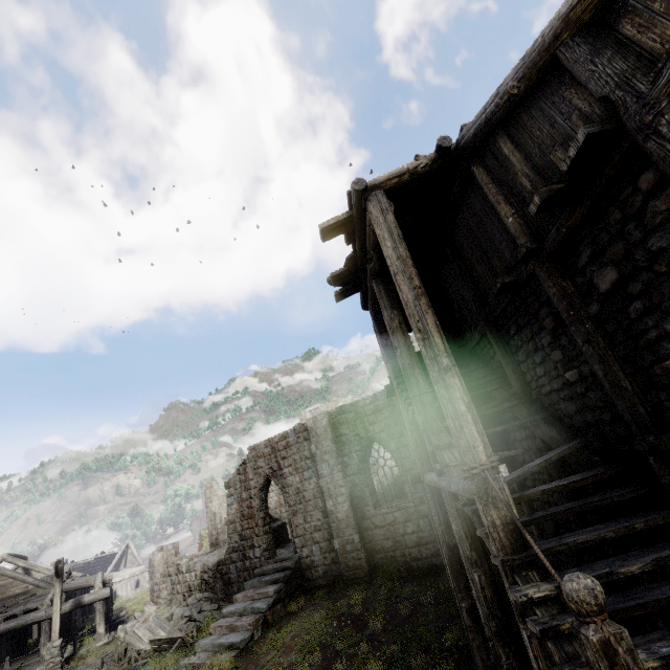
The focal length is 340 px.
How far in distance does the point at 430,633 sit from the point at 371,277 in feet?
33.2

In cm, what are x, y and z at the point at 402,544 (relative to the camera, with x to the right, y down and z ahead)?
(287, 893, 1425)

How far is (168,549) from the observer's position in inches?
850

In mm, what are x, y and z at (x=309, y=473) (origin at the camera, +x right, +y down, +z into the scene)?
(-1328, 7181, 17344)

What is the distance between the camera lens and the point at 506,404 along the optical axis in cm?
676

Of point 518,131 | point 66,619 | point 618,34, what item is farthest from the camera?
point 66,619

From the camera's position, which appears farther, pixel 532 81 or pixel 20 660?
pixel 20 660

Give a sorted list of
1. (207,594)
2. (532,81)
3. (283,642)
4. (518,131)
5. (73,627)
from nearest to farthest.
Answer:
(532,81) → (518,131) → (283,642) → (207,594) → (73,627)

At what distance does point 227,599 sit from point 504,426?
19.5 m

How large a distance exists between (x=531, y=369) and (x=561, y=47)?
4.87 meters

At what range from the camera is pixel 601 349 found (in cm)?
447

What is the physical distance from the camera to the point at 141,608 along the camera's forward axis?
23.2 metres

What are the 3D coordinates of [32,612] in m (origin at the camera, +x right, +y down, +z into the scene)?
(-16.40, 15.09, 18.19)

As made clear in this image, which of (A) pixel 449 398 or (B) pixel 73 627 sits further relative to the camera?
(B) pixel 73 627

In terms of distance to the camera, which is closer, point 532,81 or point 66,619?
point 532,81

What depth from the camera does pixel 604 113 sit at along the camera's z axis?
3.63 meters

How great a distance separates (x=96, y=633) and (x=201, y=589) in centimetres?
608

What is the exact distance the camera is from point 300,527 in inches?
665

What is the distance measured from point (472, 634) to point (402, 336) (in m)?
6.71

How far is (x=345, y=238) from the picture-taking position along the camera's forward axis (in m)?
7.72

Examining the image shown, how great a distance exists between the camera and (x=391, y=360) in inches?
384

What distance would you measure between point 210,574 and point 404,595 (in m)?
11.7

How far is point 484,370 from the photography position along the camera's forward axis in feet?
27.7
